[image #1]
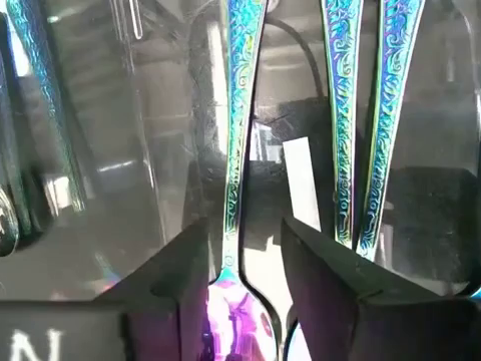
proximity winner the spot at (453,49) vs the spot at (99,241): the spot at (453,49)
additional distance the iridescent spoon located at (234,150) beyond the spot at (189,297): 5.9 cm
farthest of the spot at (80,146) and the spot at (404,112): the spot at (80,146)
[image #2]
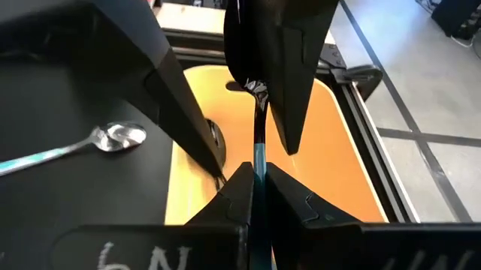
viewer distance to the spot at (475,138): 157.7 cm
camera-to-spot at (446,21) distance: 249.7 cm
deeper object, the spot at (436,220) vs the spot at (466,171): the spot at (466,171)
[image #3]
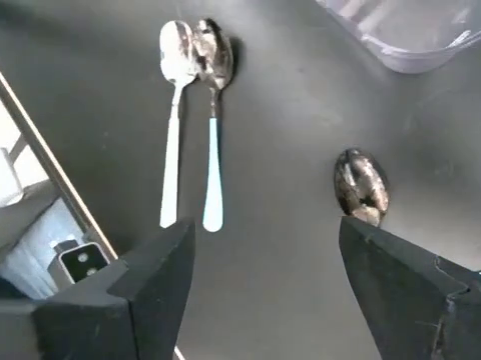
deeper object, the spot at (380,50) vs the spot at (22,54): the spot at (22,54)
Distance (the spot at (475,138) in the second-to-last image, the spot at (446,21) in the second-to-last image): 161.2 cm
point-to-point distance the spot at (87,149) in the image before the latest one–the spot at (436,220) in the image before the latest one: 152.0 cm
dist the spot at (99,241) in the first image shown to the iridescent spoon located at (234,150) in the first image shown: 7.7 cm
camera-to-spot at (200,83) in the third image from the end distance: 12.8 cm
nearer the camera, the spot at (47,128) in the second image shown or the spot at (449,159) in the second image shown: the spot at (47,128) in the second image shown
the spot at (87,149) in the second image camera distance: 24.2 cm
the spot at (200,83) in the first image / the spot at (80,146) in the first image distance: 6.2 cm
